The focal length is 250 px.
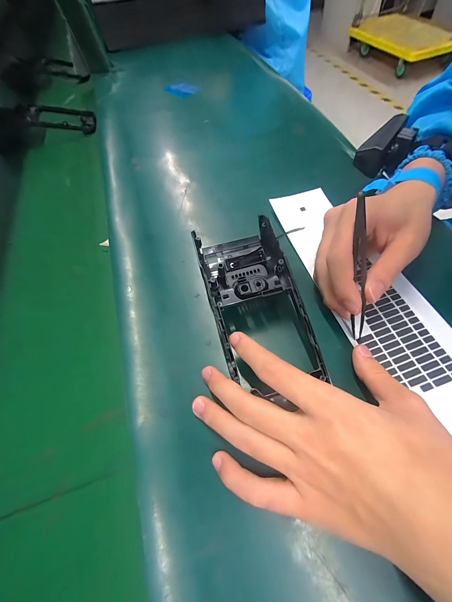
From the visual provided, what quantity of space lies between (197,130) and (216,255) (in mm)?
299

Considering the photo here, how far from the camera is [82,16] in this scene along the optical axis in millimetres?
555

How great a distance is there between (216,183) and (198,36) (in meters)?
0.687

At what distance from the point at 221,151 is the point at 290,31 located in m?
0.828

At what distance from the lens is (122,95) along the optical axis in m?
0.558

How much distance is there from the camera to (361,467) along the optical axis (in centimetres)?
11.9

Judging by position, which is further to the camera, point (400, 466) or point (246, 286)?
point (246, 286)

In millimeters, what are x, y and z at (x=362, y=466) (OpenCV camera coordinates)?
(73, 87, 118)

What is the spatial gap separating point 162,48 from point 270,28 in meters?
0.362

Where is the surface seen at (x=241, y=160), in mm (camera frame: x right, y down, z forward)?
(28, -206, 387)

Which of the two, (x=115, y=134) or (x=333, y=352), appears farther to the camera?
(x=115, y=134)

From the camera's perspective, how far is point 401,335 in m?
0.200

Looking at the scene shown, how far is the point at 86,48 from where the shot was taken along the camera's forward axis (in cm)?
59.0

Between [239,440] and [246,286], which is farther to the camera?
[246,286]

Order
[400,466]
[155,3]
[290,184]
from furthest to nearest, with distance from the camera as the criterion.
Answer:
[155,3], [290,184], [400,466]

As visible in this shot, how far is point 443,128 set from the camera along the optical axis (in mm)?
252

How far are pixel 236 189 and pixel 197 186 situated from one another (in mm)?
55

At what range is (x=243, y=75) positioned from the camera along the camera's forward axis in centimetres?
59.7

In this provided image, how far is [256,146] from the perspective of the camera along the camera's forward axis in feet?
1.360

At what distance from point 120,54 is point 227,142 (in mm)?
515

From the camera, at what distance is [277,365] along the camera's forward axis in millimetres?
159

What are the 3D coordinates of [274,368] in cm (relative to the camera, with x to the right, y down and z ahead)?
(3.3, 4.5, 15.8)

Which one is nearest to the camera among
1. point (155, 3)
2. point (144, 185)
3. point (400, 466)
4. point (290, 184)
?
point (400, 466)
